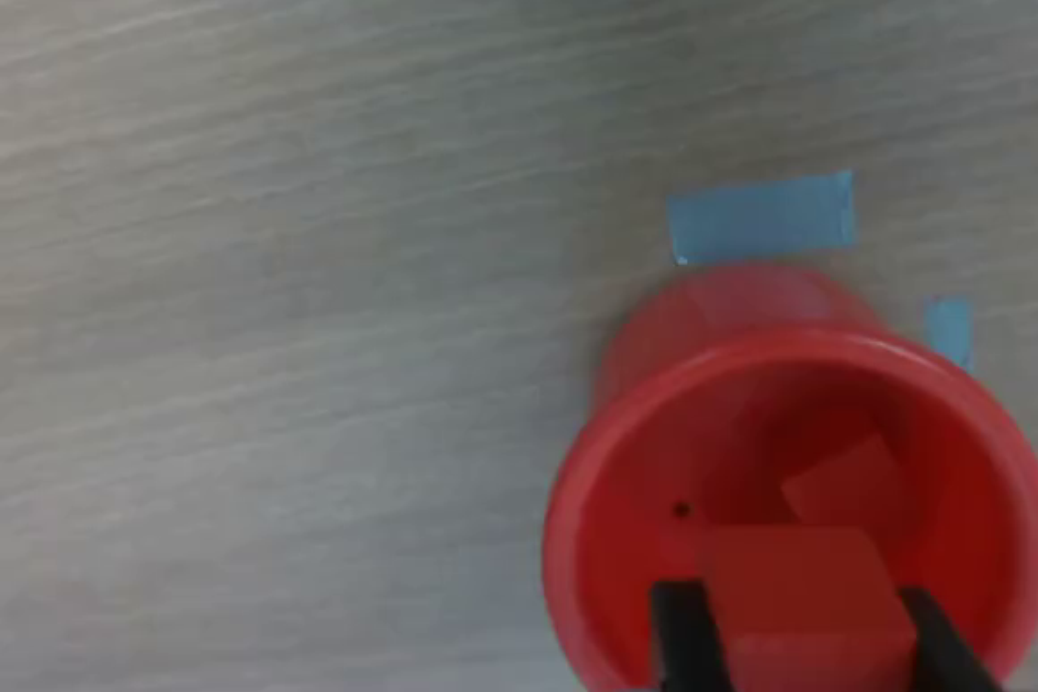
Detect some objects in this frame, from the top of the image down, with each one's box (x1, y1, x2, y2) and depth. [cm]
- blue tape piece: [668, 170, 855, 265]; 26.2 cm
- blue tape piece: [925, 297, 974, 372]; 26.7 cm

